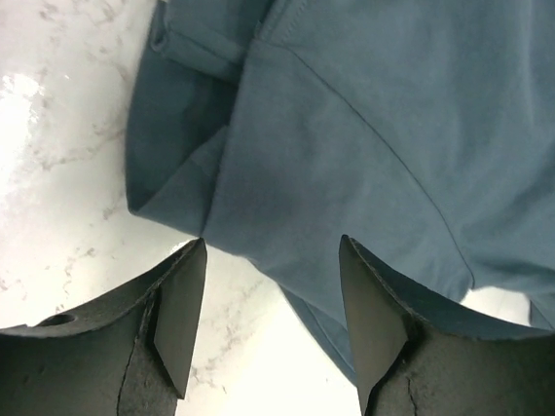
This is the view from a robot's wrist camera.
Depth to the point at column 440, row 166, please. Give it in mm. 209 millimeters.
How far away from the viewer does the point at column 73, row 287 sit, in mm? 169 millimeters.
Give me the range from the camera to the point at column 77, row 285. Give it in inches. 6.7 inches.
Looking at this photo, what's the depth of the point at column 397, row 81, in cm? 18.4 centimeters.
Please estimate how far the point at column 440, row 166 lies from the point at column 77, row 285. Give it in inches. 7.6 inches.
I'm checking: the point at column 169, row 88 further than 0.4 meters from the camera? Nope.
